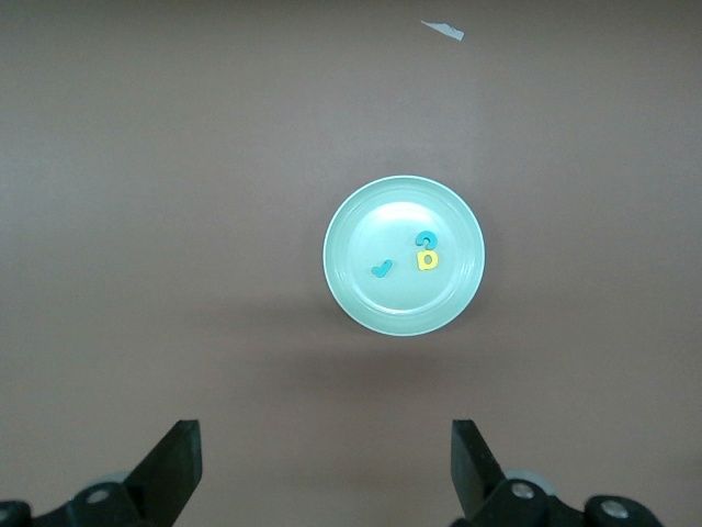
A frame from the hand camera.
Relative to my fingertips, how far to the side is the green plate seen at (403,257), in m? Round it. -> My estimate is 0.07 meters to the right.
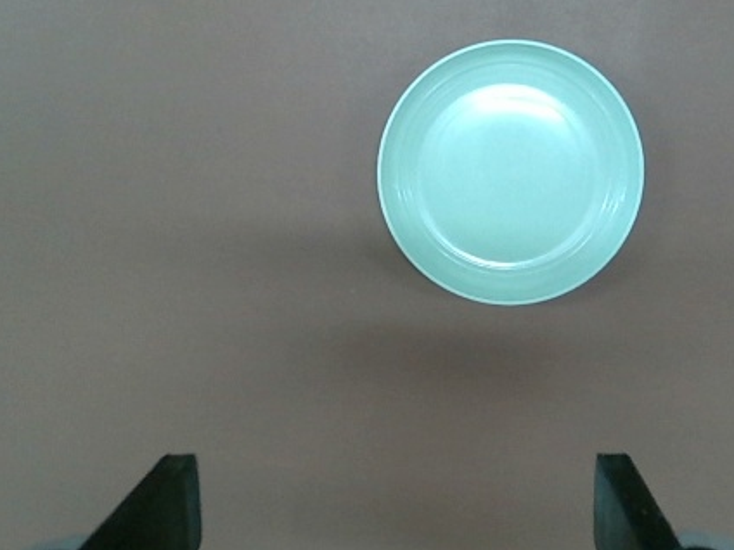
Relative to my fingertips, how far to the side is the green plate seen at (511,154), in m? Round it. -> My estimate is 0.06 meters to the right.
